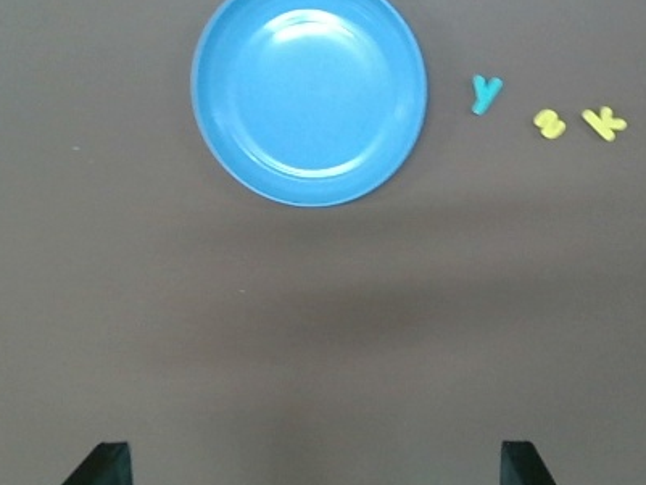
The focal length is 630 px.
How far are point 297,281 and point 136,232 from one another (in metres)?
0.16

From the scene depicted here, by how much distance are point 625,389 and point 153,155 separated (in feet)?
1.65

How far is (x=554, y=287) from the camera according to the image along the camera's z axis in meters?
0.57

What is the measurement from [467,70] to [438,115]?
0.149 feet

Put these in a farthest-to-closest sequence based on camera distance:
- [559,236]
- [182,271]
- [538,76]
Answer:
1. [182,271]
2. [559,236]
3. [538,76]

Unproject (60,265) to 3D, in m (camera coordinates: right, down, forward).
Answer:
(-0.254, 0.021, 0.619)

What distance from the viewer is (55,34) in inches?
21.86

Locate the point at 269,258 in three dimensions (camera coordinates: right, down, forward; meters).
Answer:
(-0.049, 0.015, 0.594)

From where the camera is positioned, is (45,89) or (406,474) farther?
(406,474)

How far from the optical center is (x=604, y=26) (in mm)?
505

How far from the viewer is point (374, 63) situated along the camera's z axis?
0.53 meters

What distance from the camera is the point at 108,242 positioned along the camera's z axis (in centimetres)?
60.7

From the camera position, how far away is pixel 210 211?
0.59 meters

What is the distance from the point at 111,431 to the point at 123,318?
129mm

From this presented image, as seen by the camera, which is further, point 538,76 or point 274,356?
point 274,356

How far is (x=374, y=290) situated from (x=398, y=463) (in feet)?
0.62

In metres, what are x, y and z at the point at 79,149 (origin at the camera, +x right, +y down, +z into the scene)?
(-0.223, -0.086, 0.583)

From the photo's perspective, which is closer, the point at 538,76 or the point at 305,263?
the point at 538,76

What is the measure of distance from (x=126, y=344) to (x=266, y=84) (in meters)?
0.29

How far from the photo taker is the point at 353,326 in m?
0.60

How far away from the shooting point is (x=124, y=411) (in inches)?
25.93

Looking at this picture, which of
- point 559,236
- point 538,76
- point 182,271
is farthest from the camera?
point 182,271

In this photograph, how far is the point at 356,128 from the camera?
0.54m
